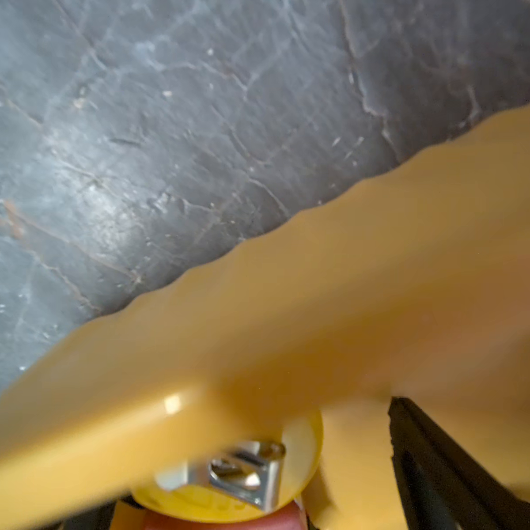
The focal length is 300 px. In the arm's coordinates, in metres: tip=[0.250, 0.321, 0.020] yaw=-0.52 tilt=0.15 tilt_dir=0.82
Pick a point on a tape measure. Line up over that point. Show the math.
Tape measure: at (229, 476)
Going straight down, the gripper lands at: (258, 427)
Error right in the picture ≈ -0.008 m
Error up in the picture ≈ 0.001 m
Picture right, in the arm's axes = (cos(yaw), sin(yaw)) = (cos(-0.52), sin(-0.52)) = (0.868, -0.497)
Picture up, in the arm's axes = (-sin(yaw), cos(yaw)) = (0.497, 0.868)
Move = error right × picture right + error up × picture up = -0.008 × (0.868, -0.497) + 0.001 × (0.497, 0.868) = (-0.006, 0.005) m
New position = tip + move = (0.250, 0.321) + (-0.006, 0.005) = (0.244, 0.326) m
Distance to move = √((-0.006)² + 0.005²) = 0.008 m
Already lined up (within 0.02 m)? 0.008 < 0.02, so yes
